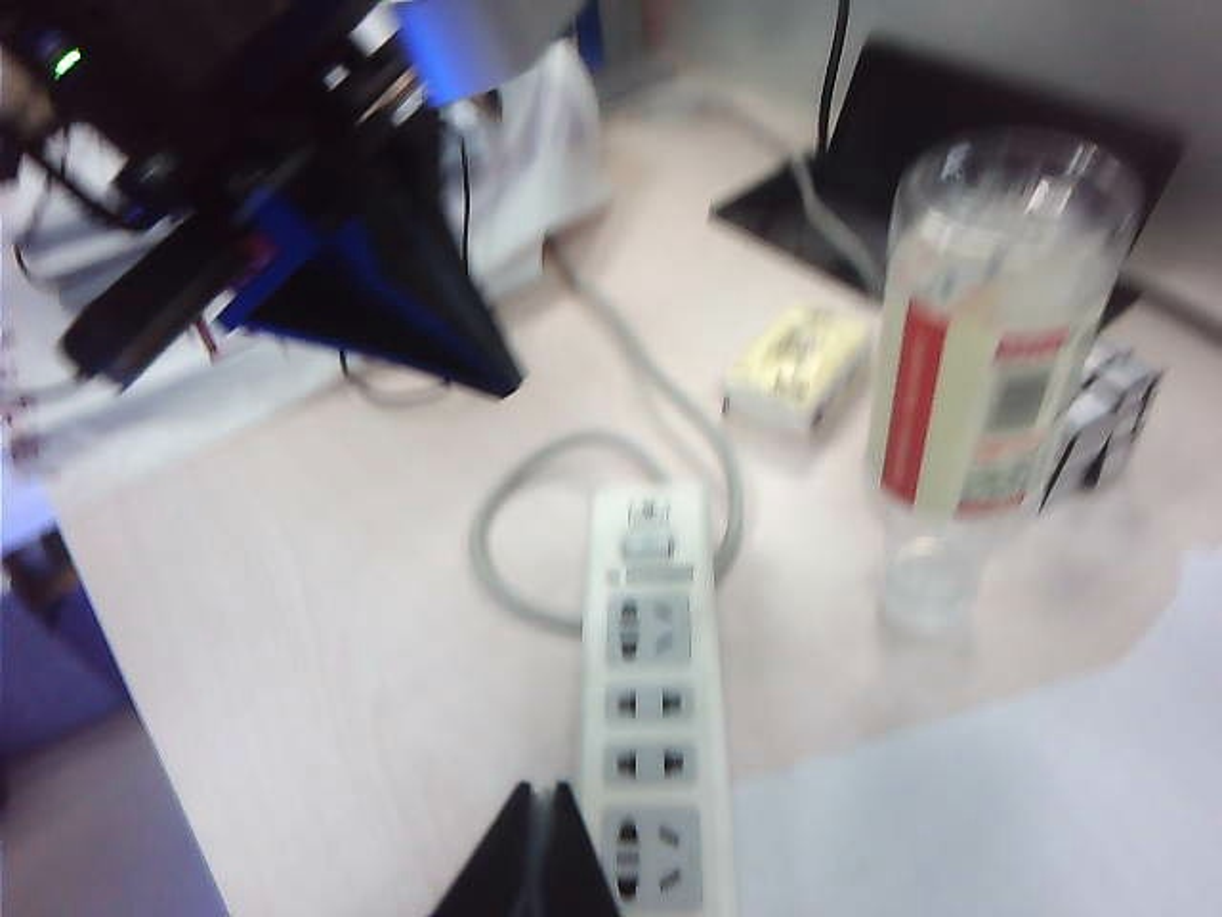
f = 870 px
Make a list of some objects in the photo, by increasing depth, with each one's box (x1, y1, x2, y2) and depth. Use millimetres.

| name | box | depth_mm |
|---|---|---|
| clear plastic cup | [869, 130, 1142, 632] | 236 |
| white power strip | [579, 485, 737, 917] | 312 |
| white paper sheet | [735, 550, 1222, 917] | 330 |
| yellow small box | [724, 306, 871, 430] | 464 |
| black laptop | [714, 38, 1182, 287] | 584 |

